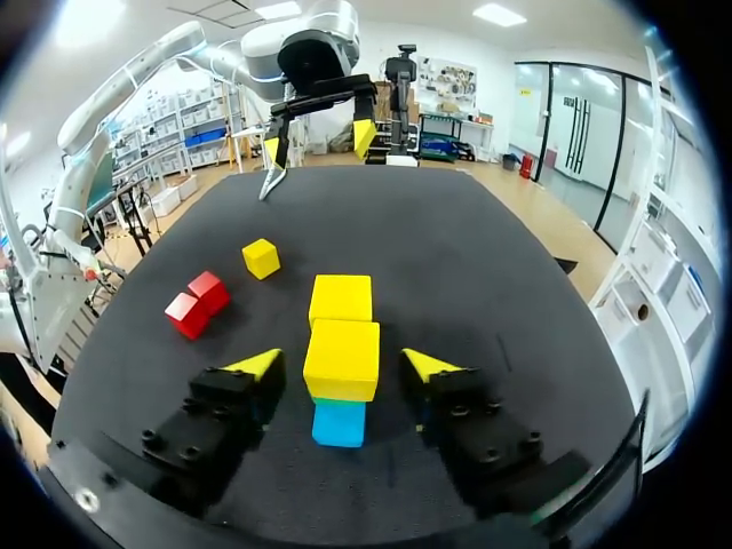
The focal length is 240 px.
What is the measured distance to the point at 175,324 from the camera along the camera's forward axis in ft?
0.626

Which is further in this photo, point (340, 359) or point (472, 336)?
point (472, 336)

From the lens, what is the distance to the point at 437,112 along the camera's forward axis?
3441 mm

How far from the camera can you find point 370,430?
0.459ft

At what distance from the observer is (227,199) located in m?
0.453

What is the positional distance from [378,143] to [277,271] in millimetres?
3598

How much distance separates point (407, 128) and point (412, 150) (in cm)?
133.3

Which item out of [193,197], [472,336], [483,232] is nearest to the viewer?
[472,336]

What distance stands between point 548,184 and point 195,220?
4.717m

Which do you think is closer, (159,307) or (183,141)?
(159,307)

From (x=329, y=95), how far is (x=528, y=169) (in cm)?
459.8

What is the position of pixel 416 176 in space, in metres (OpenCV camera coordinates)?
(0.156, -0.208, 0.522)

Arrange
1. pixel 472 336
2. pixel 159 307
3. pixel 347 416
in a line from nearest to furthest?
pixel 347 416, pixel 472 336, pixel 159 307

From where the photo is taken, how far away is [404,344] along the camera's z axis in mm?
196

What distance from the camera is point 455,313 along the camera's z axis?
220mm

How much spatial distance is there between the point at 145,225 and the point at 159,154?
98.9 centimetres

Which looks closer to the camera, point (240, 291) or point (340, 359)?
point (340, 359)

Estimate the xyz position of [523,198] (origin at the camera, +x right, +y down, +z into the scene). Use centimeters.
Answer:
(225.0, -87.5, 245.8)

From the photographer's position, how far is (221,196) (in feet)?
1.553

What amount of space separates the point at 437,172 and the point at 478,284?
409 mm

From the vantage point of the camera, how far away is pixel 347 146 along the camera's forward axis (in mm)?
3735

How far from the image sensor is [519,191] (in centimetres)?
263.3

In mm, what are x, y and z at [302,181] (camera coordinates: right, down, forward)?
(-104, -185, 501)
